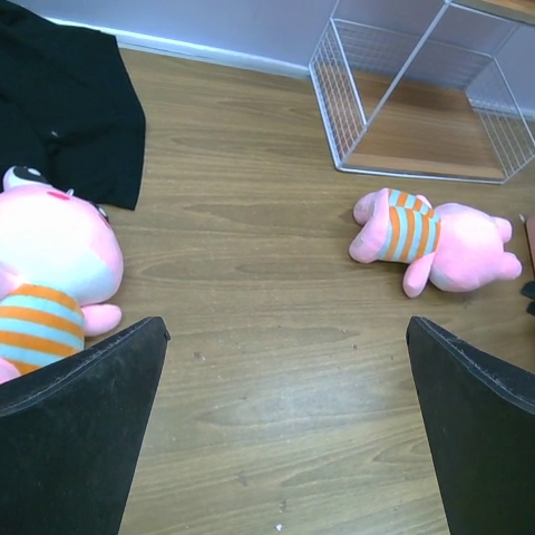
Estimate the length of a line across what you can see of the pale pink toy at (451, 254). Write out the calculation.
Real size ≈ 19.7 cm
Endpoints: (359, 233), (520, 270)
Size in the image = √((520 − 359)² + (270 − 233)²) = 165 px
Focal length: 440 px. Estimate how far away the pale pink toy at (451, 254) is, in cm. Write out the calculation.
Distance = focal length × real size ÷ size in the image = 440 × 19.7 ÷ 165 = 52.5 cm
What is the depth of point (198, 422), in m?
0.39
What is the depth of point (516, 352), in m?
0.56
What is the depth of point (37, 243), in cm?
31.9
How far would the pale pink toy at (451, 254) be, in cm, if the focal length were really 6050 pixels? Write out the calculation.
Distance = focal length × real size ÷ size in the image = 6050 × 19.7 ÷ 165 = 722.3 cm
